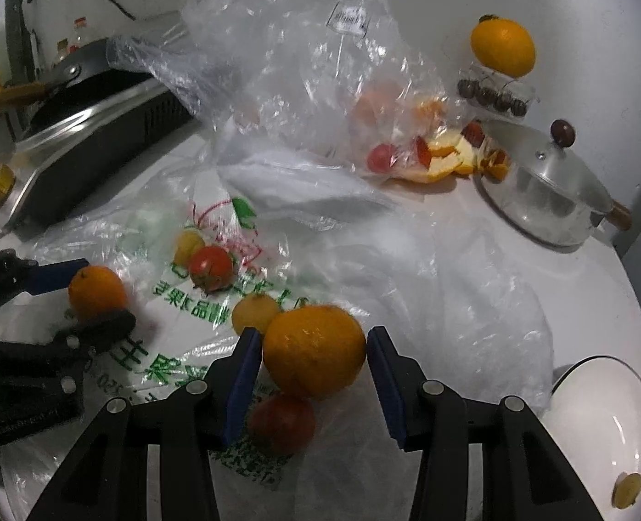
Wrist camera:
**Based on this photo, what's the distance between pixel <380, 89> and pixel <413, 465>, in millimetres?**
253 mm

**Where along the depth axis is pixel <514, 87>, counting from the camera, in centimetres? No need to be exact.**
27 cm

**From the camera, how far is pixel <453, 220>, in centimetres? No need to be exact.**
22 cm

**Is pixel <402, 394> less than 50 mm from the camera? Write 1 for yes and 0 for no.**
0

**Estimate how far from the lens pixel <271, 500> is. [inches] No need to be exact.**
4 in

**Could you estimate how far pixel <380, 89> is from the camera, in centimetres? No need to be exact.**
20 cm

